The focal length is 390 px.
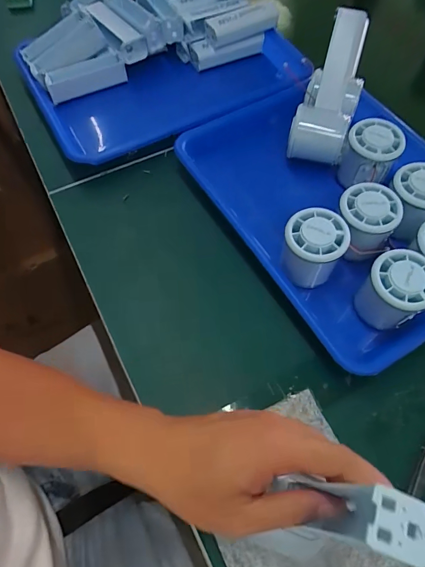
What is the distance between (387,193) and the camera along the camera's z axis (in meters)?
0.373

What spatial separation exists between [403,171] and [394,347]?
17.5 centimetres

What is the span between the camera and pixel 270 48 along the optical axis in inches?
22.40

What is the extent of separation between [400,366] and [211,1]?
1.744ft

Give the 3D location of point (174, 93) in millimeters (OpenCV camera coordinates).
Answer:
(-55, -279, 592)

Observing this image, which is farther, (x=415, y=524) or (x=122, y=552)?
(x=122, y=552)

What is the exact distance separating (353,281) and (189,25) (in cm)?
40.9

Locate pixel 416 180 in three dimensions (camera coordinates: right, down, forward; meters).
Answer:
(0.199, -0.100, 0.383)

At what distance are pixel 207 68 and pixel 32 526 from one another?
57.5 cm

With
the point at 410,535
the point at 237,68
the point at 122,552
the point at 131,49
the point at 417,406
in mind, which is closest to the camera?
the point at 410,535

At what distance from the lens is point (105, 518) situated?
413mm

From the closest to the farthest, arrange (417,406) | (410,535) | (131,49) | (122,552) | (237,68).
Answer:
(410,535), (417,406), (122,552), (131,49), (237,68)

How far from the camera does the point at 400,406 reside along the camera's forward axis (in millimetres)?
337

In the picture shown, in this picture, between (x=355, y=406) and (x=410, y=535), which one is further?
(x=355, y=406)

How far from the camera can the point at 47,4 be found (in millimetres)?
705

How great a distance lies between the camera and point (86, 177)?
47.5 centimetres

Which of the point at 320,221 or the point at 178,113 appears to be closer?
the point at 320,221

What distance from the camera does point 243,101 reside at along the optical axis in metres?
0.488

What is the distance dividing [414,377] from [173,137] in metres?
0.365

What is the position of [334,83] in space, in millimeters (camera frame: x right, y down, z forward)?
(137, -223, 446)

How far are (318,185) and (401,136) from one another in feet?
0.343

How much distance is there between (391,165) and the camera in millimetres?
409

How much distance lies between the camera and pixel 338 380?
1.140 ft
